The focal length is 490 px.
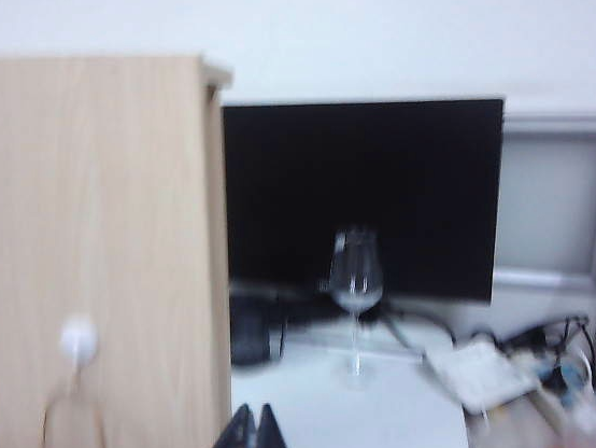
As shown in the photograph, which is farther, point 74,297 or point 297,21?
point 297,21

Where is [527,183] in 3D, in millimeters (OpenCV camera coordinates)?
(395, -70, 842)

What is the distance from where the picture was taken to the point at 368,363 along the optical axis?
76.4cm

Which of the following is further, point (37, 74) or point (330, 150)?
point (330, 150)

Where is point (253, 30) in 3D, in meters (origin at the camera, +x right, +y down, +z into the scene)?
(-0.080, -0.347, 0.879)

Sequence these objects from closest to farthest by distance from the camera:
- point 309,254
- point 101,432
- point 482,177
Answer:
point 101,432 < point 482,177 < point 309,254

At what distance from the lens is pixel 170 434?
41.8 cm

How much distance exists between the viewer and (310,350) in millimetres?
803

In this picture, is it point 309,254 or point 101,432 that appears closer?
point 101,432

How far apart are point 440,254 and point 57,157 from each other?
585 millimetres

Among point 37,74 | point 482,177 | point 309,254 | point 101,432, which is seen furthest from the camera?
point 309,254

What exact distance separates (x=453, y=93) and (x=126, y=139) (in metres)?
0.629

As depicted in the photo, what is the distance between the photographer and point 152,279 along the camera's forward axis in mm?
383

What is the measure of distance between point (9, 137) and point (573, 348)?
0.846m

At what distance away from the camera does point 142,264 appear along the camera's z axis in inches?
15.01

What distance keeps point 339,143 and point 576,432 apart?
494mm

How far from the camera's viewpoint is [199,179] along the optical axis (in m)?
0.358

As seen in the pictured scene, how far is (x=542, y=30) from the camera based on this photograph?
78.0cm

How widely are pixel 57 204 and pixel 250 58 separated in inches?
23.35

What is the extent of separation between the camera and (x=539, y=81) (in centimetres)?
79.6

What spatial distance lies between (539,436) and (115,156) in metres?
0.664

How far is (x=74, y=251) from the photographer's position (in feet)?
1.273

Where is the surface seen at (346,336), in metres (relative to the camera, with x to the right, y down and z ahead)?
(0.084, 0.194, 0.843)
